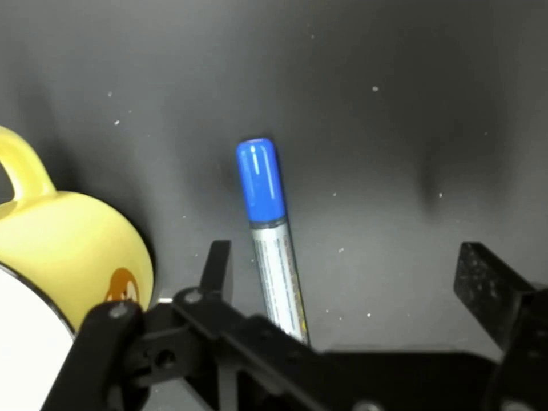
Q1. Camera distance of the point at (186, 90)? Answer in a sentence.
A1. Looking through the camera, the point at (186, 90) is about 19.1 cm away.

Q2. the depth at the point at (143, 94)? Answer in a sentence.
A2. The distance between the camera and the point at (143, 94) comes out to 19.3 cm.

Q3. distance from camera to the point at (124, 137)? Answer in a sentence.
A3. The point at (124, 137) appears at a camera distance of 19.9 cm.

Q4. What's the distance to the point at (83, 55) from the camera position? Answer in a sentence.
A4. The camera is separated from the point at (83, 55) by 18.9 cm.

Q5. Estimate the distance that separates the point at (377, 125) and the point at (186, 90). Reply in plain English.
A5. Straight-line distance, the point at (377, 125) to the point at (186, 90): 8.9 cm.

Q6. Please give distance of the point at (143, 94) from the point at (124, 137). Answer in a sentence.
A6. The distance separating the point at (143, 94) and the point at (124, 137) is roughly 2.3 cm.

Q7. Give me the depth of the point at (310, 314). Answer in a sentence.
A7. From the viewpoint of this photo, the point at (310, 314) is 22.2 cm away.

